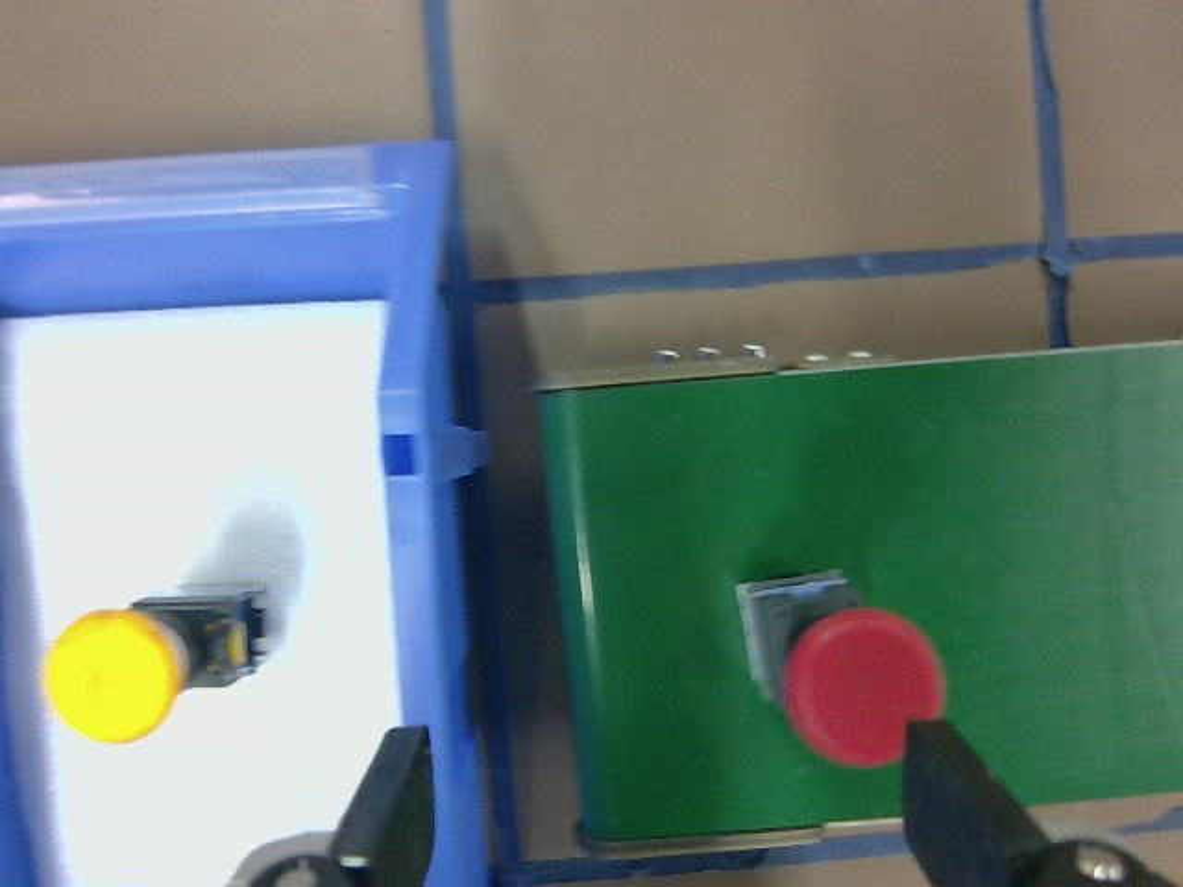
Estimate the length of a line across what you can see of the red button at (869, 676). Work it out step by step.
Actual span: about 4.2 cm
Edge pixels: (809, 743), (915, 627)
Span in pixels = sqrt((915 - 809)^2 + (743 - 627)^2) = 157 px
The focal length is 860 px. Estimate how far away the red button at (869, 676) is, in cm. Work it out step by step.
Depth = focal length * actual span / span in pixels = 860 * 4.2 / 157 = 23.0 cm
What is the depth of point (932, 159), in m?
0.349
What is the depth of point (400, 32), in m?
0.345
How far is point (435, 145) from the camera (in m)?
0.298
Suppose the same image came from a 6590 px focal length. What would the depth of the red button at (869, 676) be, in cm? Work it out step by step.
Depth = focal length * actual span / span in pixels = 6590 * 4.2 / 157 = 176.3 cm
